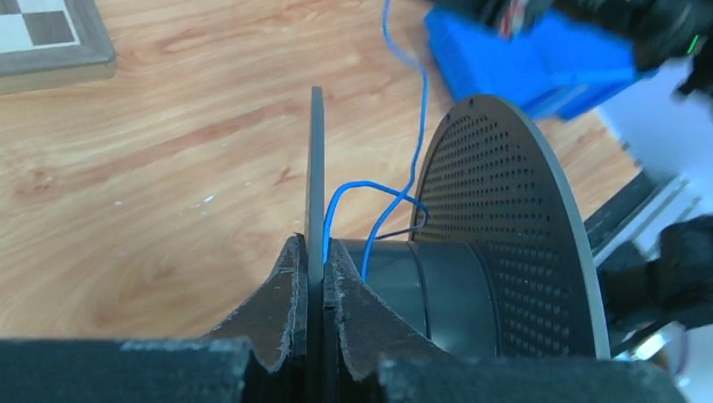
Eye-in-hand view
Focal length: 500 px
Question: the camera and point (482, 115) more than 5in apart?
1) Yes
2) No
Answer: 1)

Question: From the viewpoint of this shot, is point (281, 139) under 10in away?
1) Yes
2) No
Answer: 2)

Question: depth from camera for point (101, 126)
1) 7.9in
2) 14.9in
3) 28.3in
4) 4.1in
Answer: 2)

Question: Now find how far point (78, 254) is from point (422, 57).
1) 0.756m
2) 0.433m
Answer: 2)

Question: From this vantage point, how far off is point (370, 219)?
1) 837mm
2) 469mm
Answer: 2)

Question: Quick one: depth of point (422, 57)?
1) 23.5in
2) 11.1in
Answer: 1)

